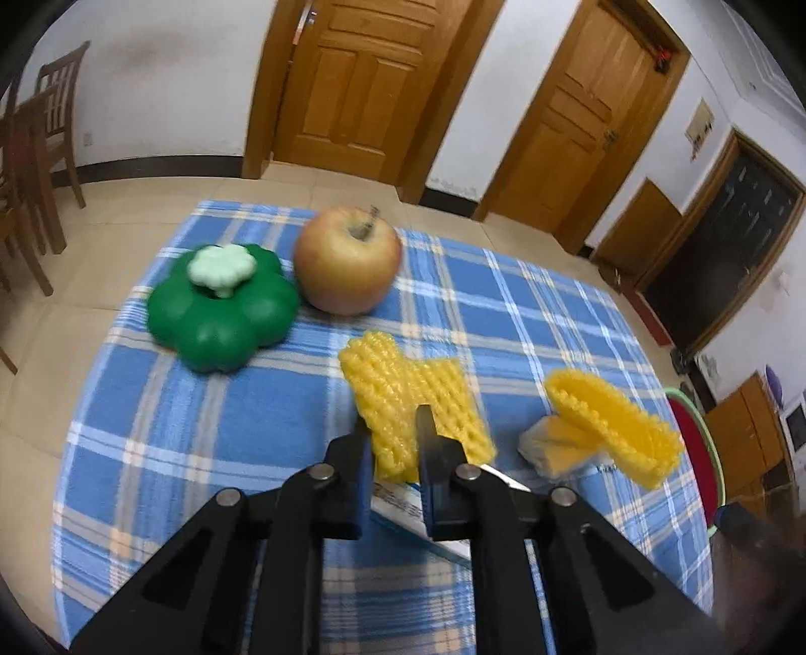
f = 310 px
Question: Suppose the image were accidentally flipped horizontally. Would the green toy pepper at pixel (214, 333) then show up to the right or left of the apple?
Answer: right

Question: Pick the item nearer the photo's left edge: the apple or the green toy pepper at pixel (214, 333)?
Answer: the green toy pepper

